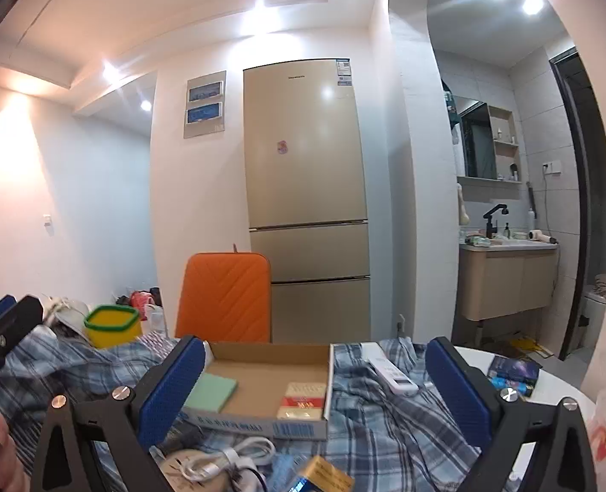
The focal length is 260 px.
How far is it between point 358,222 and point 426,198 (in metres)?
0.376

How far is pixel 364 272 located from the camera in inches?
44.70

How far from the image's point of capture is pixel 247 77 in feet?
3.517

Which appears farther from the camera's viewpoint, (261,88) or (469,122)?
(469,122)

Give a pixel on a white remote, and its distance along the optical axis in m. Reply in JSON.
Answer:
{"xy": [393, 376], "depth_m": 0.338}

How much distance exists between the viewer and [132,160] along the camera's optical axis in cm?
284.3

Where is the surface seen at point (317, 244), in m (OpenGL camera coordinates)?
(0.063, 0.008, -1.135)

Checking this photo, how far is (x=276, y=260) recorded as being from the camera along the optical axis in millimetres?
1156

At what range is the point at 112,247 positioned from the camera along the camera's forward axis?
2.579 m

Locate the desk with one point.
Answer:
(566,393)

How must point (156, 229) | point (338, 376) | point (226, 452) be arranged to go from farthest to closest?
1. point (156, 229)
2. point (338, 376)
3. point (226, 452)

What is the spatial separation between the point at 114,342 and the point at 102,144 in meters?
3.138

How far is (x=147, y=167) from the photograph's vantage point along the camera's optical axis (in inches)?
123.43

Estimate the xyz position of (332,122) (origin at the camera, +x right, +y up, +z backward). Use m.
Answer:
(0.124, 0.554, -1.075)

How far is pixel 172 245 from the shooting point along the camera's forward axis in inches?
68.41

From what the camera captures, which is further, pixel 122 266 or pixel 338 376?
pixel 122 266

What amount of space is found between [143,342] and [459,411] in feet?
1.888

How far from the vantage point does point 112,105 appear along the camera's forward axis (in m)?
1.999

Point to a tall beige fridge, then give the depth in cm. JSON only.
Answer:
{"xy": [305, 181], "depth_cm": 111.1}

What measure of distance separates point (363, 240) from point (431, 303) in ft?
1.674
